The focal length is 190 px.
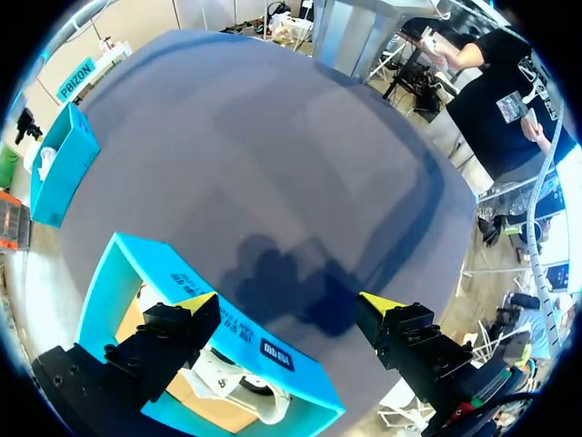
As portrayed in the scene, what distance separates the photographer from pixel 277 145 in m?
0.36

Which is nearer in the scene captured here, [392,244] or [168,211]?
[168,211]

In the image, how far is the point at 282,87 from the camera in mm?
400

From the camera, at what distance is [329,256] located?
1.085ft

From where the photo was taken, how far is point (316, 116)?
389 millimetres

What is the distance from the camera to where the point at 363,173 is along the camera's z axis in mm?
371

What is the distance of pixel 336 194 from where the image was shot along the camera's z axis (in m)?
0.35

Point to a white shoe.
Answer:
(237, 390)

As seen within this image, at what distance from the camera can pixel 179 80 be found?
15.18 inches

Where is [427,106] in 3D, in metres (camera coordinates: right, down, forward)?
(1.676, -1.402, 1.553)

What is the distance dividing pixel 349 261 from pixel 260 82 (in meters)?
0.48

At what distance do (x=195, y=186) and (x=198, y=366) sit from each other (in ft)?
1.00

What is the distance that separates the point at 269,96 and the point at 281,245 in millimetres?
352

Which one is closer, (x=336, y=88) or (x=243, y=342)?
(x=243, y=342)

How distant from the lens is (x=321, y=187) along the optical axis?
35.4 cm

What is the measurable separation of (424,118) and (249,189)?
7.305 ft

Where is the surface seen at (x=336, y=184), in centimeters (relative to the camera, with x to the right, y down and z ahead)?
(9.2, -7.4, 35.9)

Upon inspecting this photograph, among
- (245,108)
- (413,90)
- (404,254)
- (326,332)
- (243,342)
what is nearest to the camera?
(243,342)
